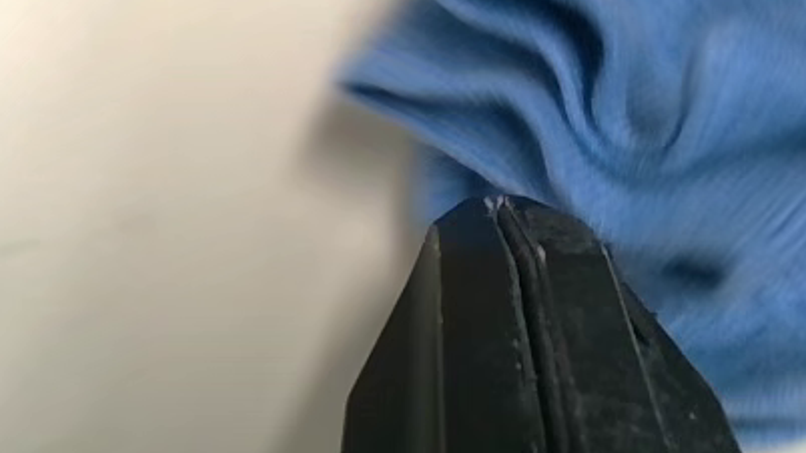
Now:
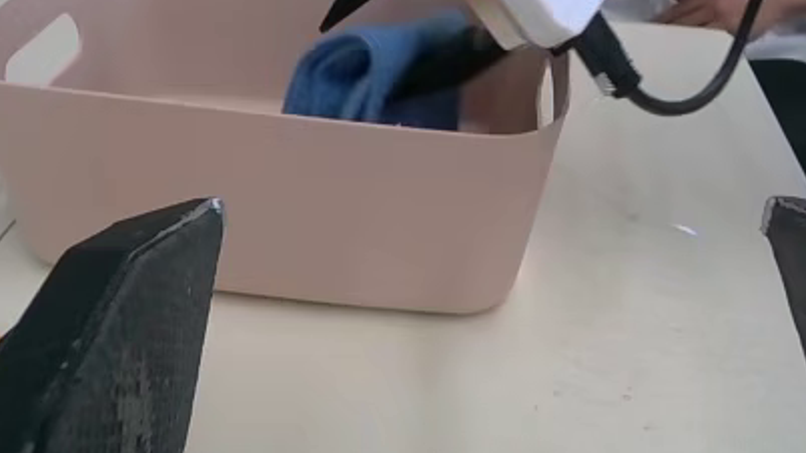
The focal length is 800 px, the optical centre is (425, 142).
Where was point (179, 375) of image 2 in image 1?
on the gripper
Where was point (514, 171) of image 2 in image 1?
out of view
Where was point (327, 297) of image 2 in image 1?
out of view
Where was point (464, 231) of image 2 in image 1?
out of view
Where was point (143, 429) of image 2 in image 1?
on the gripper
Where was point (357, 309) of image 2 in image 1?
out of view
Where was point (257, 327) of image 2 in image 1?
out of view
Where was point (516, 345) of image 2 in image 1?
out of view
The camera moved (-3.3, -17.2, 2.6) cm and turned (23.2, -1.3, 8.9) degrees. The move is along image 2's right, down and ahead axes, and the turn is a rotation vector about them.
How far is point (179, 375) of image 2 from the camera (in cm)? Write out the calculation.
Match in image 1: it moves with the camera, so can't triangulate
Depth by eye ~ 8.3 cm
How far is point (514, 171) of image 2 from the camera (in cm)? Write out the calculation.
Match in image 1: out of view, so can't triangulate
Depth by eye ~ 28.1 cm
